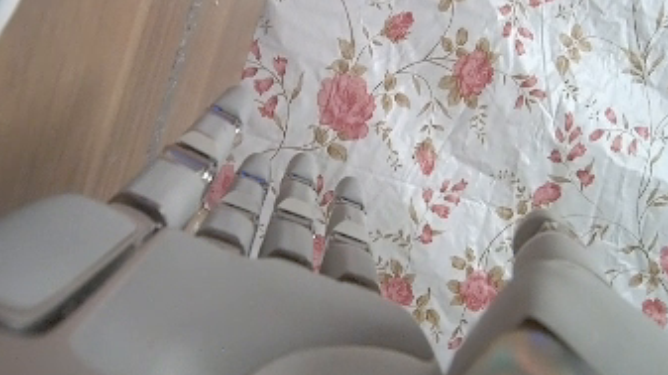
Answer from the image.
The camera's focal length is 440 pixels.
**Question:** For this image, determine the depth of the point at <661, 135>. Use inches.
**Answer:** 25.0 inches.

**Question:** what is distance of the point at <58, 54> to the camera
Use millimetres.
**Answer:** 163 millimetres.

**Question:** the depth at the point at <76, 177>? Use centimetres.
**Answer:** 21.1 centimetres.

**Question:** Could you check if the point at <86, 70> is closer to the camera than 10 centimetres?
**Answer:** No.

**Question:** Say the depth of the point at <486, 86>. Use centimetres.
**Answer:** 60.4 centimetres.

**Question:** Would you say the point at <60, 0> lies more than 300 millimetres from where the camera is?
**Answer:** No.

